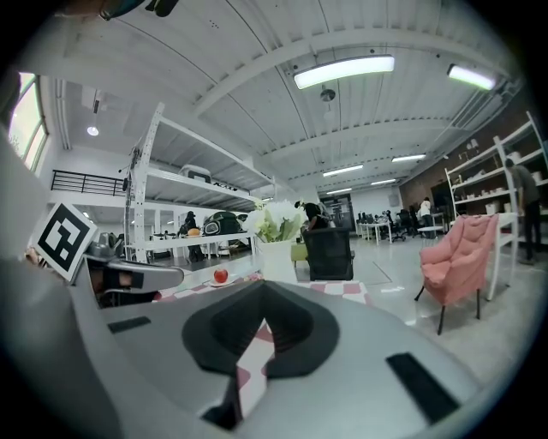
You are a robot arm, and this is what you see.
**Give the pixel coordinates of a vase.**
<276, 260>

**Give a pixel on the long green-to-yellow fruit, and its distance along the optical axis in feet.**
not found

